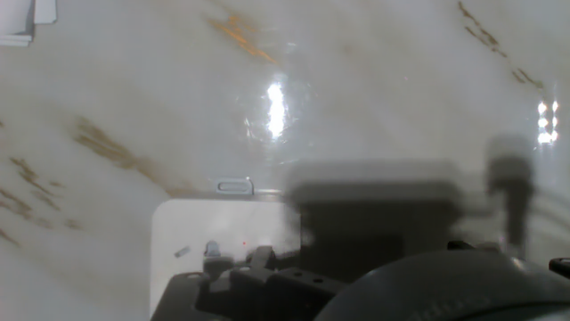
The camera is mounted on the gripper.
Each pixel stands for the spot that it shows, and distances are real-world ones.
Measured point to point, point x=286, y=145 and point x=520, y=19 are 15.0 cm apart.
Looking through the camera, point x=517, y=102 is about 22.8 cm away.
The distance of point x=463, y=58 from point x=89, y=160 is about 21.6 cm.
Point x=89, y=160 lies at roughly 22.4 cm from the camera.
